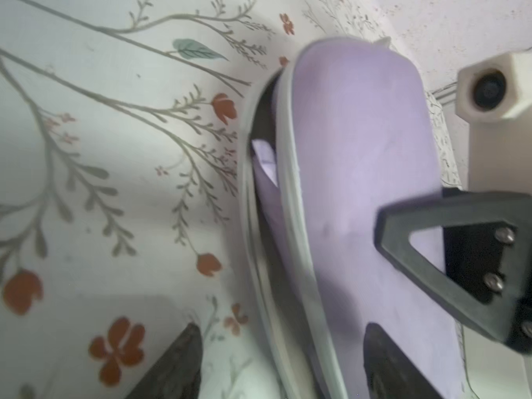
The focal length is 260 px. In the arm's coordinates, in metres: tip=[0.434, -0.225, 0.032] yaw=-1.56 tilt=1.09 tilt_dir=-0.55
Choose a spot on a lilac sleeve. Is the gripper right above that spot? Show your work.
Lilac sleeve: at (359, 199)
Going straight down, the gripper lands at: (253, 332)
Offset right in the picture ≈ 0.012 m
Offset up in the picture ≈ 0.046 m
Picture right, in the arm's axes = (cos(yaw), sin(yaw)) = (cos(-1.56), sin(-1.56)) = (0.011, -1.000)
Picture up, in the arm's axes = (-sin(yaw), cos(yaw)) = (1.000, 0.011)
Move = offset right * picture right + offset up * picture up = 0.012 * (0.011, -1.000) + 0.046 * (1.000, 0.011) = (0.046, -0.011) m
Target = tip + move = (0.434, -0.225) + (0.046, -0.011) = (0.480, -0.236) m
Distance to move = sqrt(0.046^2 + (-0.011)^2) = 0.047 m
Lined up (within 0.02 m)? 0.047 >= 0.02, so no
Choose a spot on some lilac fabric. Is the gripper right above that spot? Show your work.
Lilac fabric: at (263, 162)
Going straight down, the gripper lands at: (253, 332)
Offset right in the picture ≈ -0.015 m (measured parallel to the ground, though from here the point appears right of the landing spot)
Offset up in the picture ≈ 0.061 m
Picture right, in the arm's axes = (cos(yaw), sin(yaw)) = (cos(-1.56), sin(-1.56)) = (0.011, -1.000)
Picture up, in the arm's axes = (-sin(yaw), cos(yaw)) = (1.000, 0.011)
Move = offset right * picture right + offset up * picture up = -0.015 * (0.011, -1.000) + 0.061 * (1.000, 0.011) = (0.061, 0.016) m
Target = tip + move = (0.434, -0.225) + (0.061, 0.016) = (0.495, -0.209) m
Distance to move = sqrt(0.061^2 + 0.016^2) = 0.063 m
Lined up (within 0.02 m)? 0.063 >= 0.02, so no
